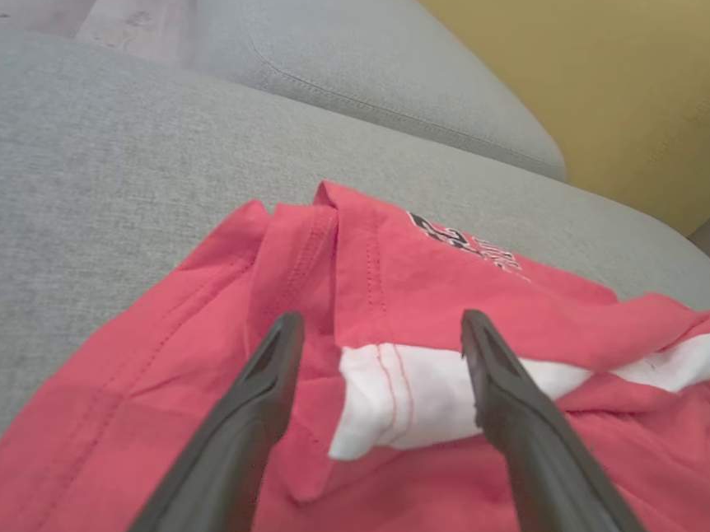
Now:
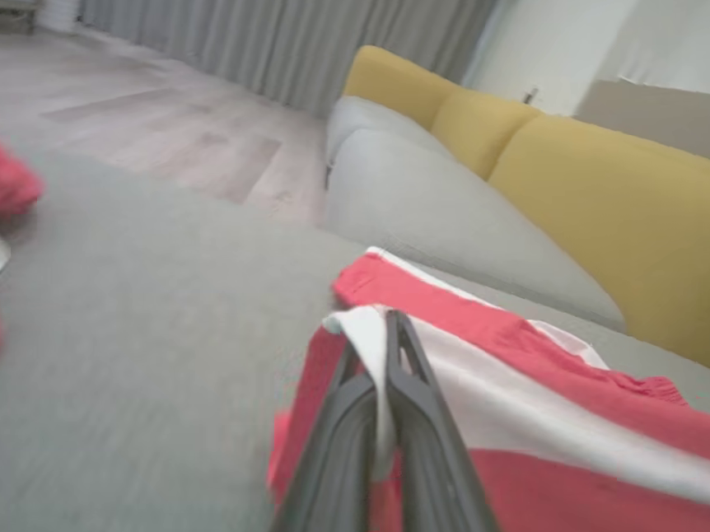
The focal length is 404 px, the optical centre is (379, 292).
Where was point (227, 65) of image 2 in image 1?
out of view
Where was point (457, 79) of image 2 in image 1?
out of view
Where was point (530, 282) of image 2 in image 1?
[460, 124]
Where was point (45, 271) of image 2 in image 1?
out of view
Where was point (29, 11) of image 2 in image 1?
out of view
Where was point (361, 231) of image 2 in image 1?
[224, 58]
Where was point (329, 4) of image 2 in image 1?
out of view
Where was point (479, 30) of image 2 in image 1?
out of view
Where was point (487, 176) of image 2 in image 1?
out of view
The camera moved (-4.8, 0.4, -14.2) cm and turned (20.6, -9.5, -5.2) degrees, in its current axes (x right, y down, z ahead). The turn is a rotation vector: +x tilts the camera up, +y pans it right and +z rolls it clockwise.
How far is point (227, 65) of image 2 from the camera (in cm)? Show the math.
In image 1: out of view, so can't triangulate
Estimated depth ≈ 322.1 cm
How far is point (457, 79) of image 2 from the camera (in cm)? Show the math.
In image 1: out of view, so can't triangulate
Estimated depth ≈ 342.8 cm
